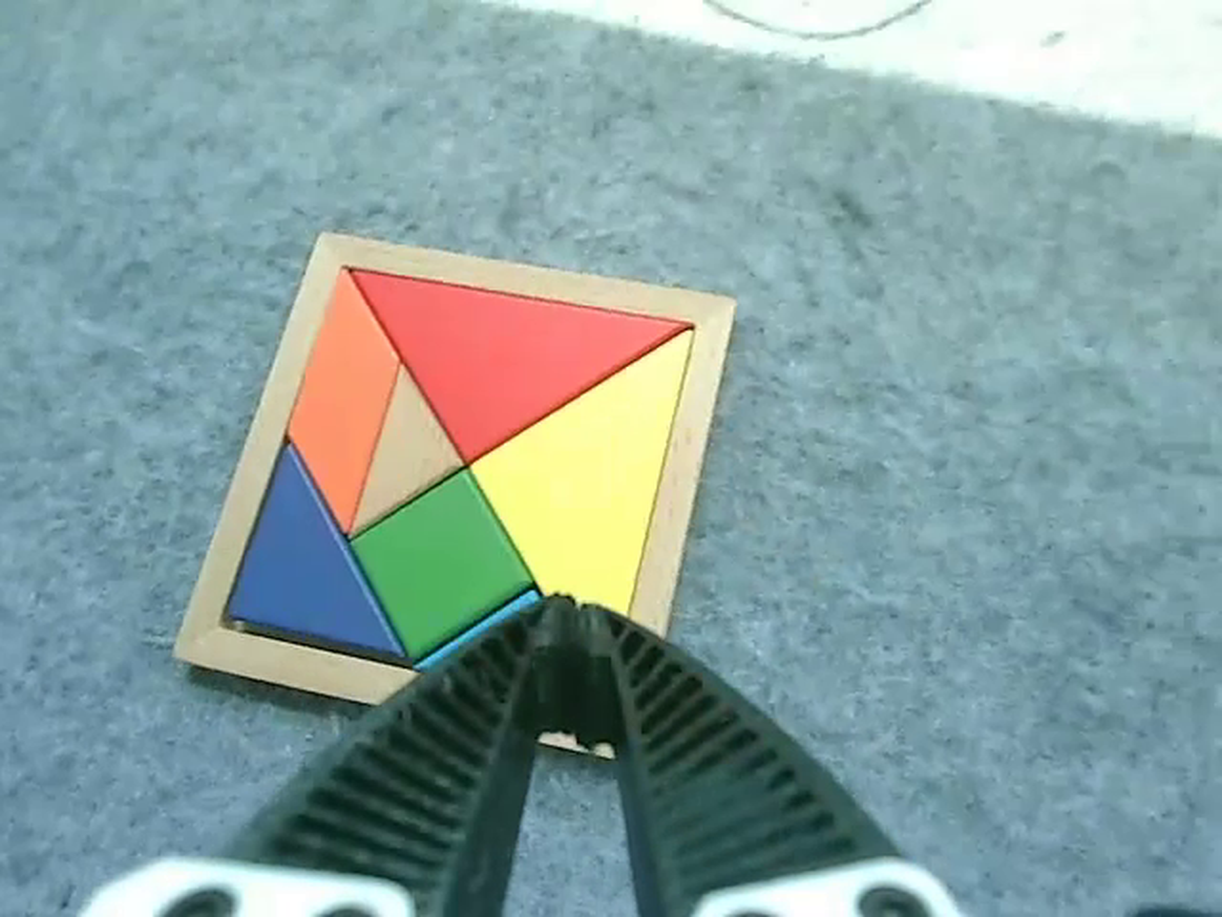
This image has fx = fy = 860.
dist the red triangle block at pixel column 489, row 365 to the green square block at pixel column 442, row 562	2.1 inches
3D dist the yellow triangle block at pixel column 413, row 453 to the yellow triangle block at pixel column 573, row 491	1.7 inches
